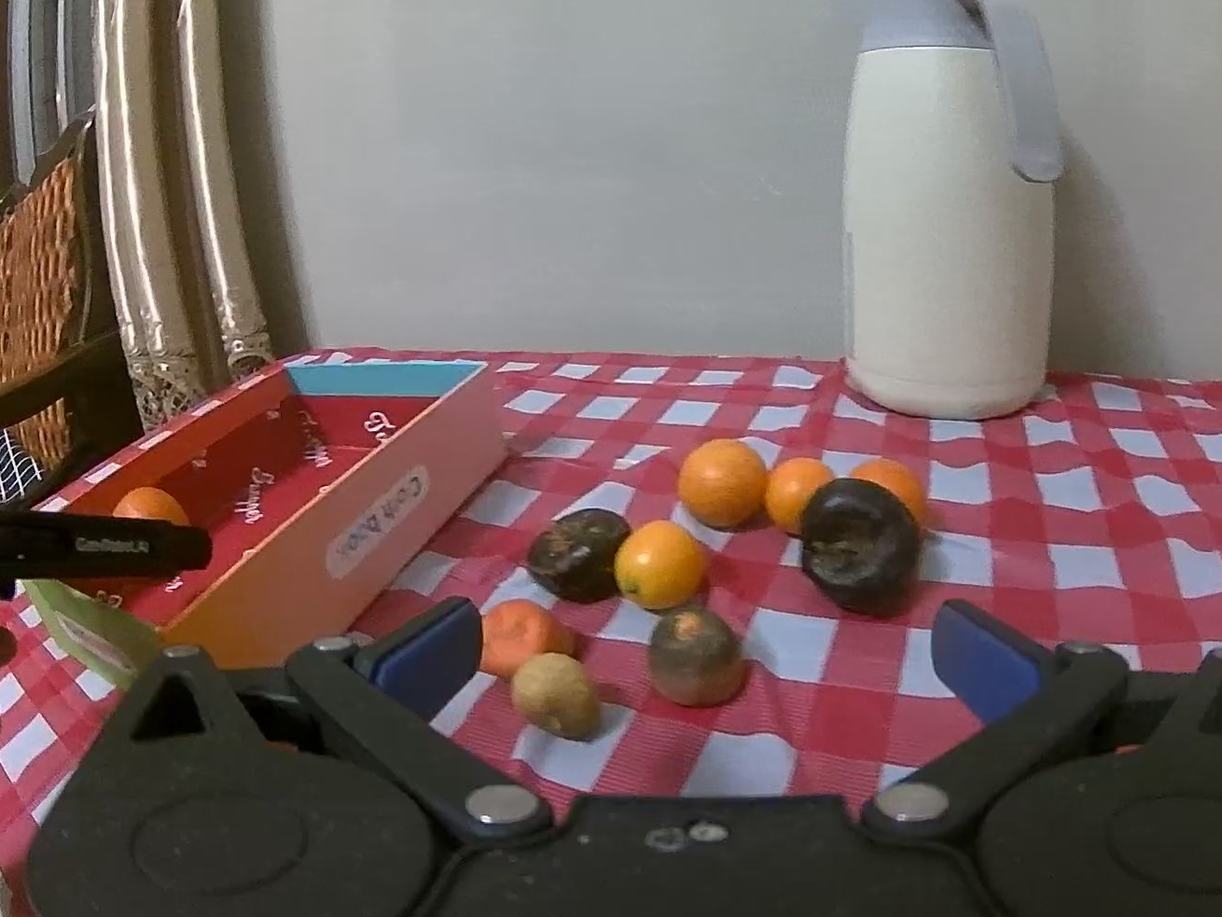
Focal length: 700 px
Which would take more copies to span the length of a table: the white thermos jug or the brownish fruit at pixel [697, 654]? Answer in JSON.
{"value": "the brownish fruit"}
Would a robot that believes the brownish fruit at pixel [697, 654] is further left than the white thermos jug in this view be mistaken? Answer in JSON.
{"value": "no"}
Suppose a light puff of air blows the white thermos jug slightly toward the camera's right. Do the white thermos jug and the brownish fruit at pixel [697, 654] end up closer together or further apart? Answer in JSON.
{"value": "further apart"}
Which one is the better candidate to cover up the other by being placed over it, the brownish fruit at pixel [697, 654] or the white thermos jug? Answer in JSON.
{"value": "the white thermos jug"}
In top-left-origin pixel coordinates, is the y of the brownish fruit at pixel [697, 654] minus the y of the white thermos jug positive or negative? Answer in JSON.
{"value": "positive"}
